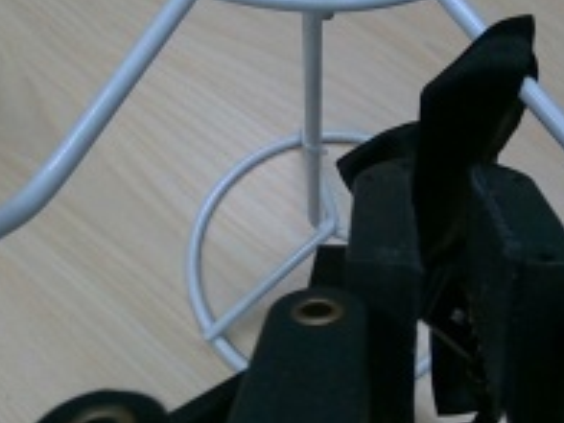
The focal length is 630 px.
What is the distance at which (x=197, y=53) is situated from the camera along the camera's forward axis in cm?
36.2

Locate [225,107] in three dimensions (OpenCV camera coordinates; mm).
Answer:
(-29, -56, 344)

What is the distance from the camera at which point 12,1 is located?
38.8 centimetres

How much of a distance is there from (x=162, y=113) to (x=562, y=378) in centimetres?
29.6

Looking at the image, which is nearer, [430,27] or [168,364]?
[168,364]

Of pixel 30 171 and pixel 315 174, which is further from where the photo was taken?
pixel 30 171

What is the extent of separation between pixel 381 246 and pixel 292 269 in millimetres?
200

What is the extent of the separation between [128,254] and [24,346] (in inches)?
2.21

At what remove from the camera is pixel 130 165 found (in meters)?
0.33

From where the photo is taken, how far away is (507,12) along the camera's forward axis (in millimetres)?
367

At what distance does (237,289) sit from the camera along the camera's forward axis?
29.7 cm

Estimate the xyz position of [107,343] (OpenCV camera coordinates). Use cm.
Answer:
(-7.3, 5.7, 28.9)

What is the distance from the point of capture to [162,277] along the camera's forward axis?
30.1cm

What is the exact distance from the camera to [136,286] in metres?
0.30

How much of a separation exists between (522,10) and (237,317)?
10.07 inches

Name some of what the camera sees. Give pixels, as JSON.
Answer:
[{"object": "pole", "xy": [309, 47]}]

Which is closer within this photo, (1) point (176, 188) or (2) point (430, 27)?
(1) point (176, 188)

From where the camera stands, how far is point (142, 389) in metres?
0.28
